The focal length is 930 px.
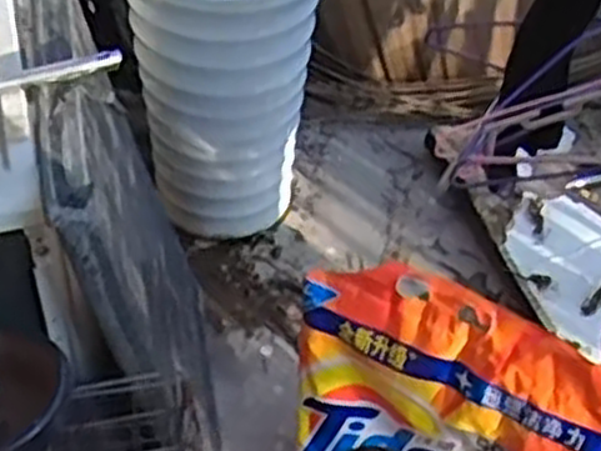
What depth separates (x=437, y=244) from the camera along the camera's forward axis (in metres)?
1.490

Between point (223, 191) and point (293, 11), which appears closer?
point (293, 11)

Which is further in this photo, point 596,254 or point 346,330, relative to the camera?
point 596,254

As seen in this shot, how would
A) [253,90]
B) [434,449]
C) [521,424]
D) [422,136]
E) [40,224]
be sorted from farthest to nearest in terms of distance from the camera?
[422,136] > [253,90] > [434,449] > [521,424] > [40,224]

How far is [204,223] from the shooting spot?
1.446m

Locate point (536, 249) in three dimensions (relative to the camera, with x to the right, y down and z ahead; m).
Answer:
(0.361, 0.036, 1.405)

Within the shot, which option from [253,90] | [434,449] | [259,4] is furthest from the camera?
[253,90]

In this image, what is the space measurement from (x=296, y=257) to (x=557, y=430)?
63.5cm

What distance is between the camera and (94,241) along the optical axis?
74.4 centimetres

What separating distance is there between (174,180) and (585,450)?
766 millimetres

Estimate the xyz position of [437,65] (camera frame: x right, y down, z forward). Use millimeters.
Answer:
(240, -279, 1605)

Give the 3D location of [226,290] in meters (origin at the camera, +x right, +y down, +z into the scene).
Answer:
(-0.109, 0.097, 1.401)

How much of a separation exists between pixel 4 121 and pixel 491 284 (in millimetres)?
836

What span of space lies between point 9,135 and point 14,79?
6.3cm

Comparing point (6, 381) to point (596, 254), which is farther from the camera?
point (596, 254)

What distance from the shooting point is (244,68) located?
124.3cm

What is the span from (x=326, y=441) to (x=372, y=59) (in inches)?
31.49

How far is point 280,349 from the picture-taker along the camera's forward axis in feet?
4.335

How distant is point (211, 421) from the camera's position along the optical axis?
1.170 m

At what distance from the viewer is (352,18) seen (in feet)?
5.187

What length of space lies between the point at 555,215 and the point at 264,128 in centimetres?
48.8

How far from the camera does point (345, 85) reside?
1675 millimetres

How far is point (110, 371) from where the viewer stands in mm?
829
